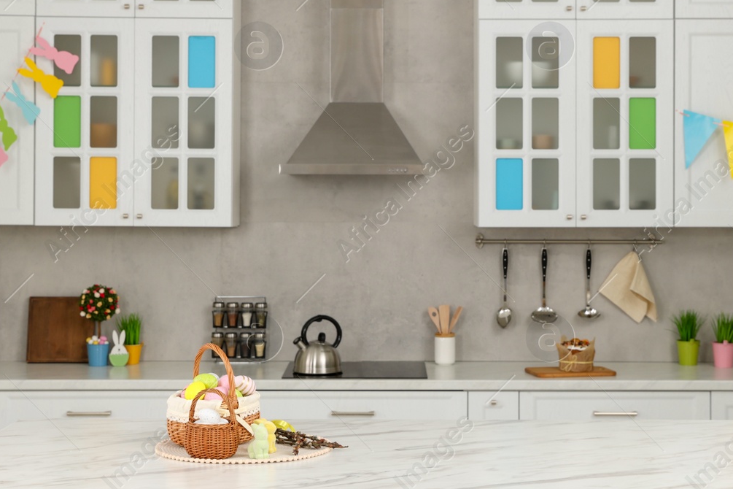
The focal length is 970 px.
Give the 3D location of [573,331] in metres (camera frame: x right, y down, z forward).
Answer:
(0.94, 0.40, 4.40)

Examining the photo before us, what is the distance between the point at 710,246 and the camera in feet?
14.3

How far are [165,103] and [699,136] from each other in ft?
7.34

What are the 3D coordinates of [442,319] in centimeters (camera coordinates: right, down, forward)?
(34, 33, 430)

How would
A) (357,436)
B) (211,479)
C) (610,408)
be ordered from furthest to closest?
(610,408) → (357,436) → (211,479)

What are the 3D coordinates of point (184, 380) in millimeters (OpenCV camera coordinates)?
(-717, 534, 3880)

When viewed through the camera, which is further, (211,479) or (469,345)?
(469,345)

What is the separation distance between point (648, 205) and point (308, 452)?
2.19m

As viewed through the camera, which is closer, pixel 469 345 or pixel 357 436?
pixel 357 436

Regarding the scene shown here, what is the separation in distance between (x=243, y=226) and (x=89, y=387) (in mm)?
990

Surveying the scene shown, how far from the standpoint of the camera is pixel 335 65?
4.28m

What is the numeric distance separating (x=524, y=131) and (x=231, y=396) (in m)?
2.12

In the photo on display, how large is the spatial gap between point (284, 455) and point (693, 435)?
3.63 ft

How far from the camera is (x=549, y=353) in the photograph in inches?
173

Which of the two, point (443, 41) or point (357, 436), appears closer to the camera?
point (357, 436)

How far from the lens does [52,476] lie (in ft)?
7.39

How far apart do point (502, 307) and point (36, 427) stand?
2250 millimetres

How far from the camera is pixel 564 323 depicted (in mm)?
4404

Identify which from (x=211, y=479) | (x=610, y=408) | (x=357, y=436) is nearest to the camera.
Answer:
(x=211, y=479)

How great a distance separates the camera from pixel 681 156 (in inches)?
157

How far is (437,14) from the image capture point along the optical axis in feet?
14.3

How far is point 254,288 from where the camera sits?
14.6 ft

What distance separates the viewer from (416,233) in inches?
174
